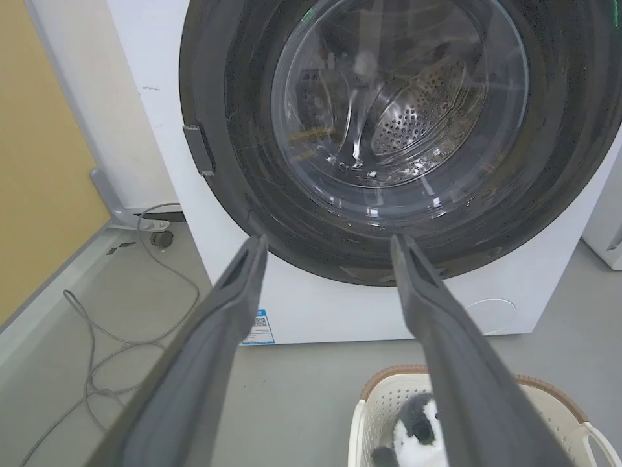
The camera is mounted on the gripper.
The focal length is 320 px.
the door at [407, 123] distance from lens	42.0 cm.
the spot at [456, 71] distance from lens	36.9 cm.
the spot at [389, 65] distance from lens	37.1 cm.
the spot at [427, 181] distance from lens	45.5 cm.
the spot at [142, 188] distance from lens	108.0 cm.
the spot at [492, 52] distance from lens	33.9 cm.
